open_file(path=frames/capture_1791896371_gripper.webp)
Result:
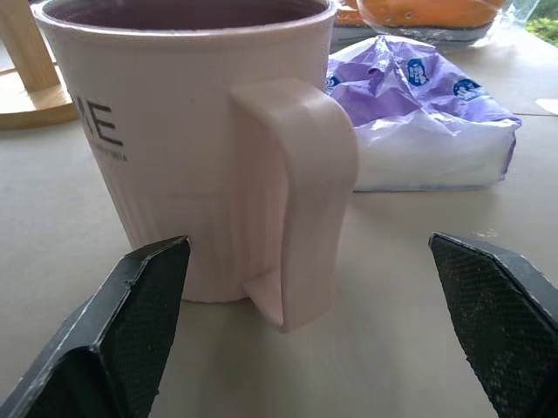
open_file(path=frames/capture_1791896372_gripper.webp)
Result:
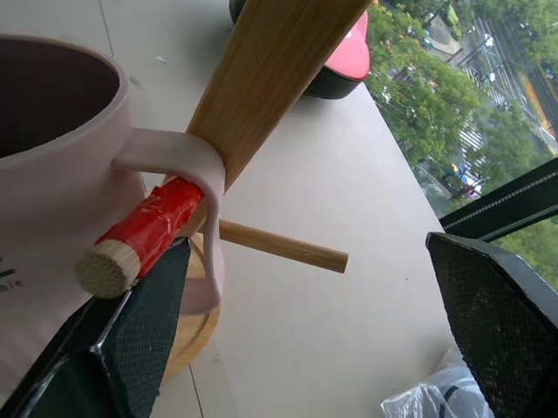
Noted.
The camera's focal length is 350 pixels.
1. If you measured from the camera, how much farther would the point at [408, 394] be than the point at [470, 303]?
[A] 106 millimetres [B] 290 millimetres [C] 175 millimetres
C
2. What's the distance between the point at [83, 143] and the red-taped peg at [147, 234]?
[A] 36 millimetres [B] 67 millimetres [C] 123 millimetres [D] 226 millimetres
A
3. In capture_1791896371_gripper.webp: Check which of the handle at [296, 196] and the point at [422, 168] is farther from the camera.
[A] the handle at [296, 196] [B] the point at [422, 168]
B
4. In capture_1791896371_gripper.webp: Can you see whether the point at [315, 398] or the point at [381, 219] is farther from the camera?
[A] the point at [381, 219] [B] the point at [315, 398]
A
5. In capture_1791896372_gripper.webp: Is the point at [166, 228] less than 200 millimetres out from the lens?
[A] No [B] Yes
B
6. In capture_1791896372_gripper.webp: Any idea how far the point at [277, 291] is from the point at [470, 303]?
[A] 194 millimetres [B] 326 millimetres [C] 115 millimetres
A
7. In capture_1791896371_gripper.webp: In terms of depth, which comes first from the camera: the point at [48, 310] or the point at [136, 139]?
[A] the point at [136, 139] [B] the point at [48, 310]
A
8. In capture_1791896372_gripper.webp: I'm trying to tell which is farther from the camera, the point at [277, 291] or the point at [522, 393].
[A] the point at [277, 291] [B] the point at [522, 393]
A
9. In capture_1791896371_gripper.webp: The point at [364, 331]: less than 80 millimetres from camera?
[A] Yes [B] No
B
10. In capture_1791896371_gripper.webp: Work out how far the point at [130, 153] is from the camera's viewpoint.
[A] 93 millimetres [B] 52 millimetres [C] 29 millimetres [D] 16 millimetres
A
